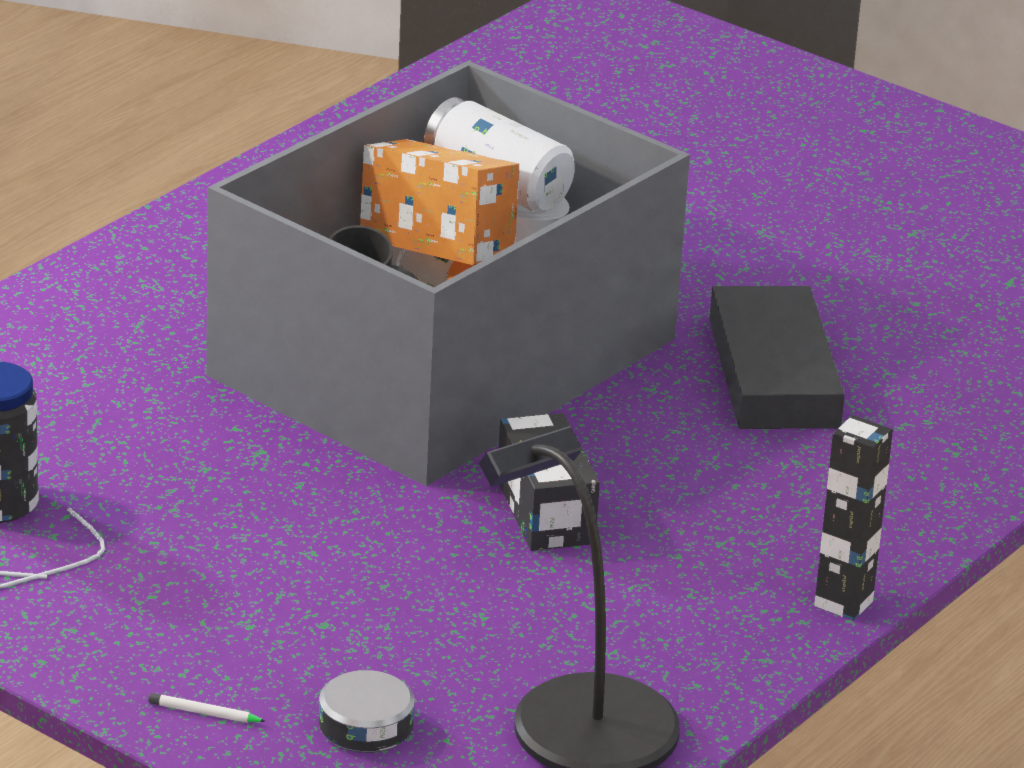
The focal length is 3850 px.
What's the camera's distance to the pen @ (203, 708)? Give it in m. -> 3.45
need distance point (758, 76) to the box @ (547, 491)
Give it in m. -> 1.07
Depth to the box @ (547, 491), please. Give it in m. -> 3.68
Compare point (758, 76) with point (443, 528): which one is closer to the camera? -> point (443, 528)
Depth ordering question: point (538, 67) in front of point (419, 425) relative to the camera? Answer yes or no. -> no
